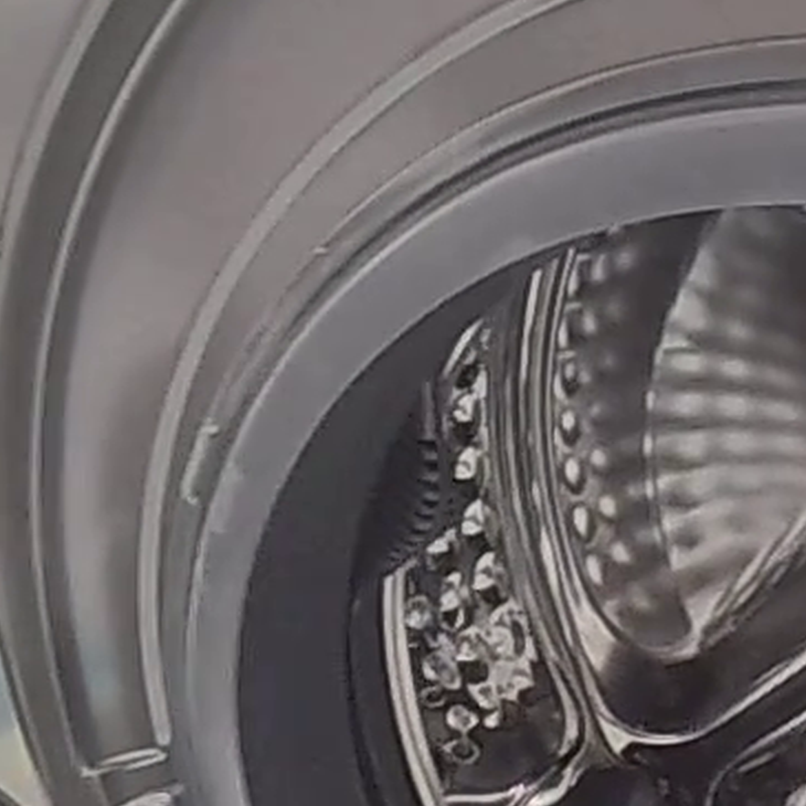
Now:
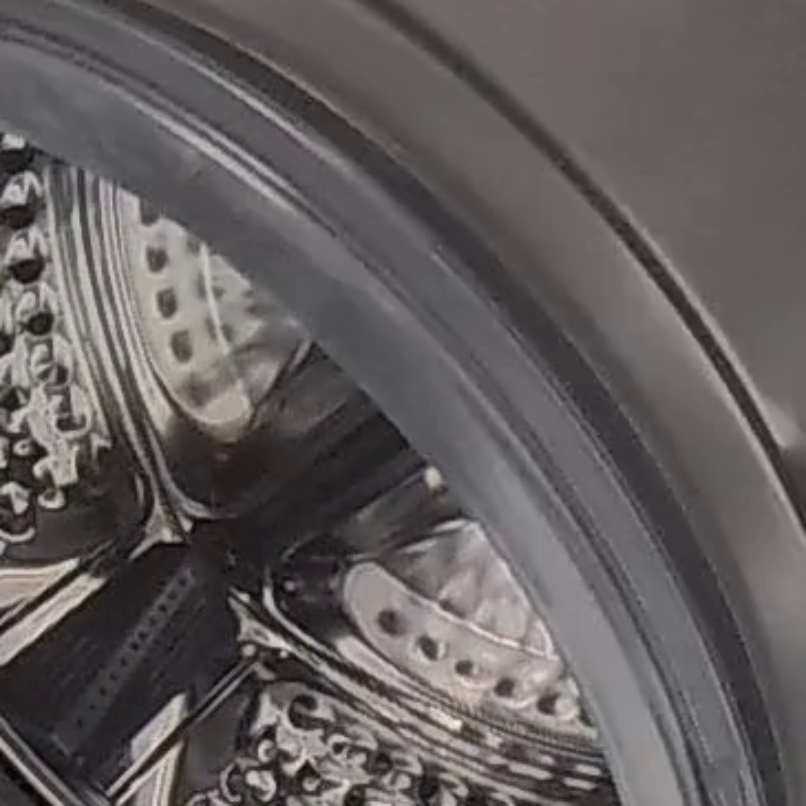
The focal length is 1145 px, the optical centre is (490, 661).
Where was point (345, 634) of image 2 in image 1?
out of view
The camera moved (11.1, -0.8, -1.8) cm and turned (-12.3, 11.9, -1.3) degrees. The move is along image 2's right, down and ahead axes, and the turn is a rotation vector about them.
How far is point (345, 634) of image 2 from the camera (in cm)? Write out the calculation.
Same point in image 1: out of view, so can't triangulate
Depth by eye ~ 60.0 cm
